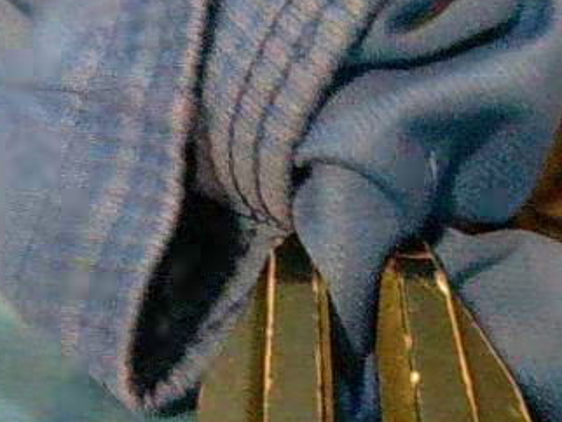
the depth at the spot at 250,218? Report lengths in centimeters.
9.8
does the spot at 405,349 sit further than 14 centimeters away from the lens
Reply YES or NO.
NO
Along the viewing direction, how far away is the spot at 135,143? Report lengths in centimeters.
9.8
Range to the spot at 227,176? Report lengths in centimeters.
9.4
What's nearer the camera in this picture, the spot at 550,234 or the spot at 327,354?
spot at 327,354
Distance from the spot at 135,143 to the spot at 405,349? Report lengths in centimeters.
4.6
